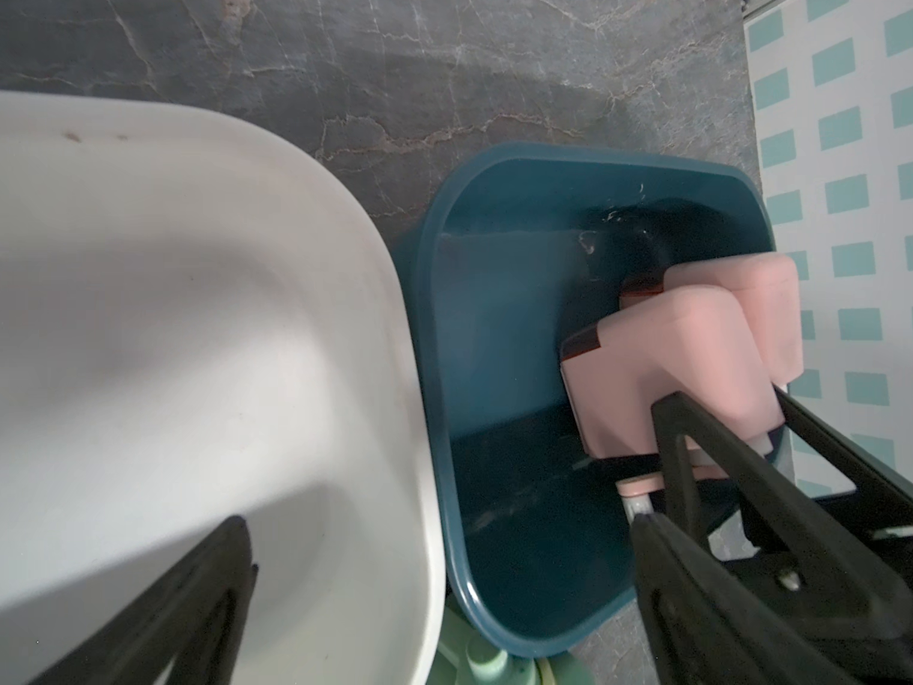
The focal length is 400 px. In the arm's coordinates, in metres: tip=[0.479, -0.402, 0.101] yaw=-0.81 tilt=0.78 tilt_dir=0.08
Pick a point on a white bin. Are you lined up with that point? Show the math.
White bin: pixel (133, 345)
Where the gripper would land, going straight down: (336, 468)
Error right in the image: about -0.067 m
Error up in the image: about 0.044 m
Image right, in the arm's axes = (cos(yaw), sin(yaw)) = (cos(-0.81), sin(-0.81)) = (0.689, -0.724)
Image up, in the arm's axes = (-sin(yaw), cos(yaw)) = (0.724, 0.689)
Move = error right * image right + error up * image up = -0.067 * (0.689, -0.724) + 0.044 * (0.724, 0.689) = (-0.014, 0.079) m
Goal = tip + move = (0.479, -0.402) + (-0.014, 0.079) = (0.465, -0.323) m
Length of the move = sqrt((-0.014)^2 + 0.079^2) = 0.080 m
Lined up (within 0.02 m)? 0.080 >= 0.02, so no
